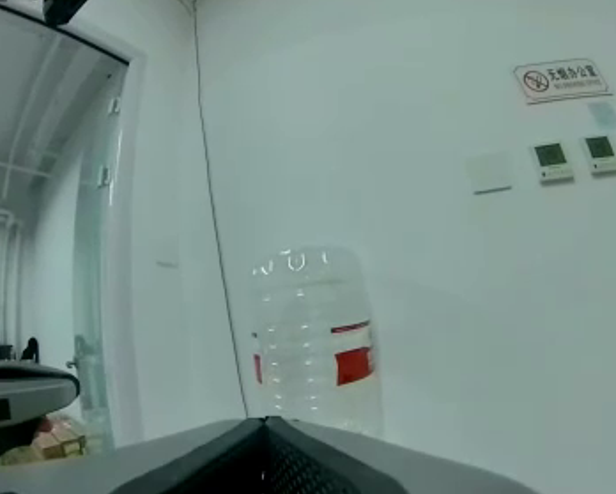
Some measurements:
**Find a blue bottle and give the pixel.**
This image doesn't seem to have a blue bottle in it.

**Find a bottle. Give the pixel, then the depth in mm.**
(314, 337), 441 mm

**what depth is the spot at pixel (413, 385) at**
In camera coordinates, the spot at pixel (413, 385) has a depth of 563 mm.

**Compute the depth of the spot at pixel (347, 172) in camera coordinates.**
The spot at pixel (347, 172) lies at roughly 734 mm from the camera.

